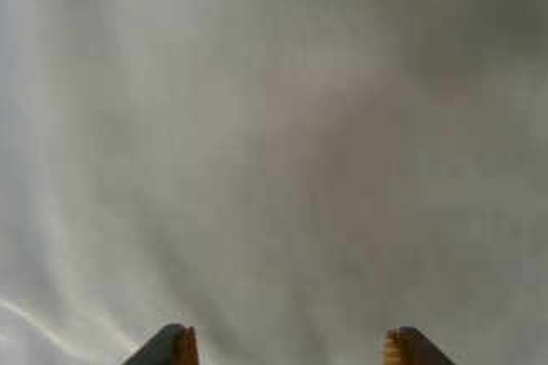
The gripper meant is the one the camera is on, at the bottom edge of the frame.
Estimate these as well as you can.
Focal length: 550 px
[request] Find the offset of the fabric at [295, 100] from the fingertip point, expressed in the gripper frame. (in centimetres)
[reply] right by 0.2, up by 2.0, forward by 7.8
